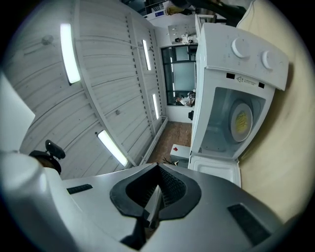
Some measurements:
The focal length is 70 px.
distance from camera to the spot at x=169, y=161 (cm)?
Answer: 288.8 cm
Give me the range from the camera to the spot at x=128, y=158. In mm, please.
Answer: 2241 mm
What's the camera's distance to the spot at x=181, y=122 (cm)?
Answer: 437.0 cm
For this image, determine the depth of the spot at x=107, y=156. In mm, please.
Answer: 1725 mm
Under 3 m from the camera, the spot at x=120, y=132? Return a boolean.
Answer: true
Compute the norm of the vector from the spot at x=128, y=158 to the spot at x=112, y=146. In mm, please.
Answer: 965 mm
